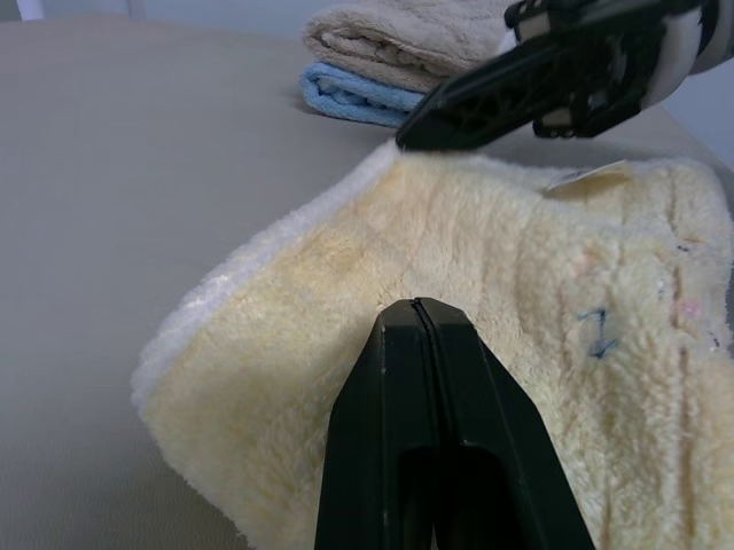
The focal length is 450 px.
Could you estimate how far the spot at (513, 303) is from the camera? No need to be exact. I'd estimate 11 cm.
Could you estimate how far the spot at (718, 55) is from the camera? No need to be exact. I'd estimate 19 cm.
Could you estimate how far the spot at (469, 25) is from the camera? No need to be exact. I'd estimate 30 cm.
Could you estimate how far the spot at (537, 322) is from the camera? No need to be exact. I'd estimate 10 cm.
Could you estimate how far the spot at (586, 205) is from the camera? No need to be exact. I'd estimate 15 cm.
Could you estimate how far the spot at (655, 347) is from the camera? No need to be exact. I'd estimate 9 cm.
